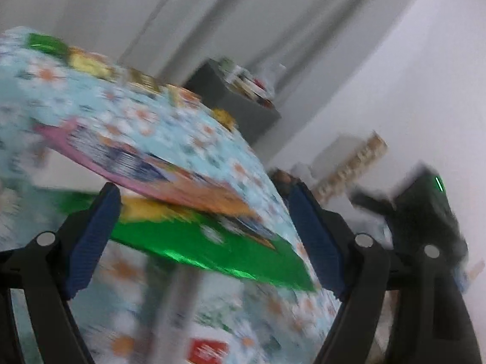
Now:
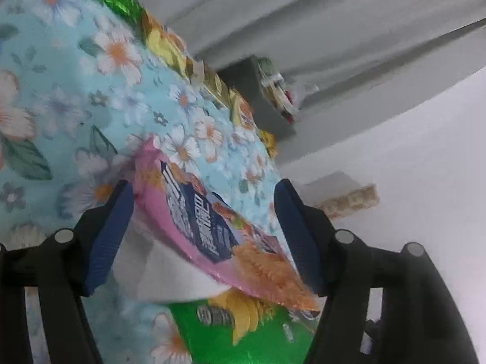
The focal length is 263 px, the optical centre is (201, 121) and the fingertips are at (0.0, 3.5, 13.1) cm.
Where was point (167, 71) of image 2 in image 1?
[92, 79]
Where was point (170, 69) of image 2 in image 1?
[96, 78]
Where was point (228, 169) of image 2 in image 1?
[168, 139]
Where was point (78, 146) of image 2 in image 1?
[22, 129]
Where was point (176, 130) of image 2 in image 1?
[103, 114]
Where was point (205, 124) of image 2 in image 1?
[136, 109]
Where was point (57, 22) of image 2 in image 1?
out of view
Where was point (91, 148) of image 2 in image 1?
[31, 130]
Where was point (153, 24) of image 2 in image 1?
[75, 51]
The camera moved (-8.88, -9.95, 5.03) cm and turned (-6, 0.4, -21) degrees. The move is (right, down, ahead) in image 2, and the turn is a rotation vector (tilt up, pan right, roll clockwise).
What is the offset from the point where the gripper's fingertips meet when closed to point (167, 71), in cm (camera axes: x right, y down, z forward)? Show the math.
Match in image 1: (92, 79)
Lens distortion: too large to triangulate
Depth ≈ 31.4 cm
Right of the camera ≈ -4.2 cm
Down from the camera ≈ -6.1 cm
From the fingertips = (right, down, depth) − fingertips = (-4.2, -6.1, 31.4) − (0.0, 3.5, 13.1) = (-4.2, -9.6, 18.3) cm
If I closed now, would that point be between the fingertips? no
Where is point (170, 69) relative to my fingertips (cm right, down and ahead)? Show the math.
Match in image 1: (96, 78)
Lens distortion: too large to triangulate
Depth ≈ 32.8 cm
Right of the camera ≈ -4.0 cm
Down from the camera ≈ -6.6 cm
From the fingertips = (right, down, depth) − fingertips = (-4.0, -6.6, 32.8) − (0.0, 3.5, 13.1) = (-4.0, -10.1, 19.7) cm
If I closed now, would that point be between the fingertips? no
